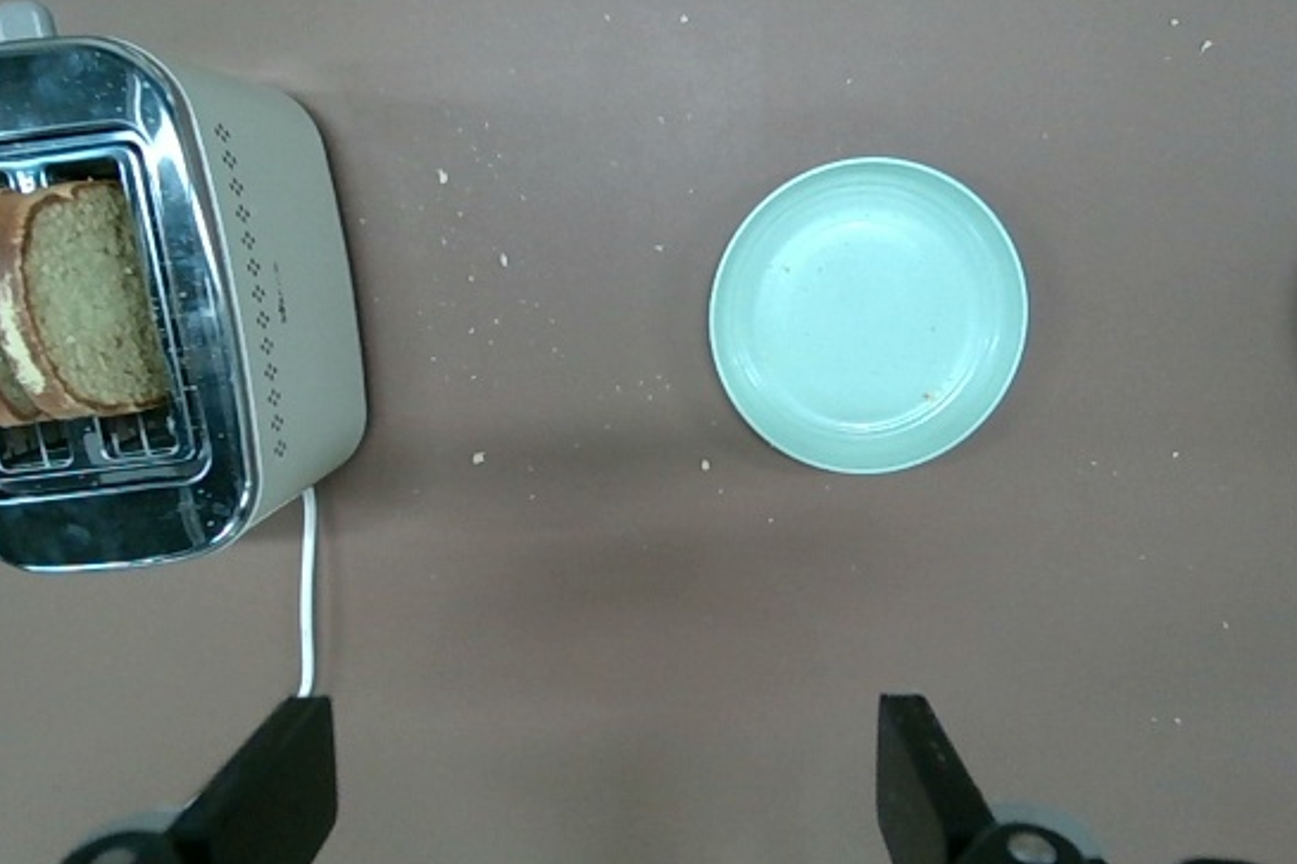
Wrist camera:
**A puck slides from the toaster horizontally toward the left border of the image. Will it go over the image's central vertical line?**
no

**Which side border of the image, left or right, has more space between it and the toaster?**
right

